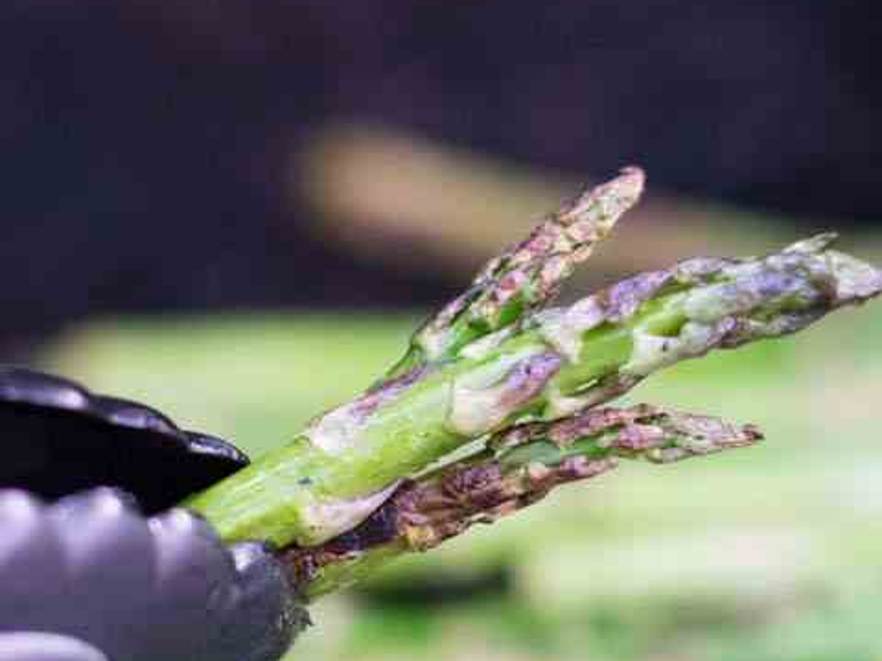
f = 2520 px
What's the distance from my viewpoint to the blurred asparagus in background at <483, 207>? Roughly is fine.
About 54cm
